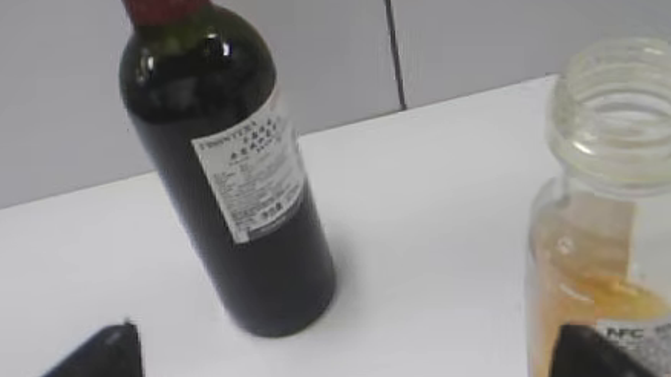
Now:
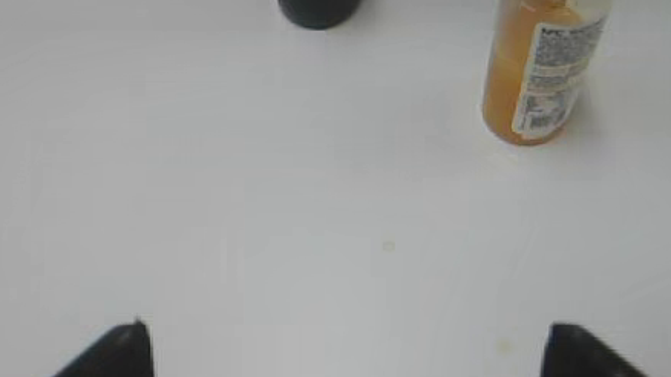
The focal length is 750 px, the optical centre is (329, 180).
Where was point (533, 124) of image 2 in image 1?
out of view
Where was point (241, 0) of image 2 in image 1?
[178, 308]
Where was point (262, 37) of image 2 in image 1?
[205, 356]
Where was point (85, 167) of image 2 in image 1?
out of view
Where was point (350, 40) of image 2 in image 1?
[324, 347]
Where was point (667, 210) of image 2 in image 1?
out of view
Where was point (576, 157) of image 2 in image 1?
out of view
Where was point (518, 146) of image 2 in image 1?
out of view
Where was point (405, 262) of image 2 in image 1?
out of view
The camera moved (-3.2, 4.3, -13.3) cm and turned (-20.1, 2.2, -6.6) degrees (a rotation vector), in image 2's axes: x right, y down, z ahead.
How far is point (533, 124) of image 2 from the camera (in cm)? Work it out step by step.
Match in image 1: out of view, so can't triangulate
Depth ≈ 42.6 cm
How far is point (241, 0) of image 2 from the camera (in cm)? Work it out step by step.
Match in image 1: (178, 308)
Lens distortion: small
Corrected for the turn = (178, 308) rotated by (20.1, -2.2, 6.6) degrees = (148, 22)
Parallax in x = 148 − 241 = -93 px
Pixels from centre = 148 − 329 = -181 px
Depth = (focal length × move right − pixels from centre × move ahead) / parallax = (750 × (-3.2) − (-181) × (-13.3)) / (-93) = (-2400 − 2407.3) / (-93) = -4807.3 / (-93) = 51.7 cm
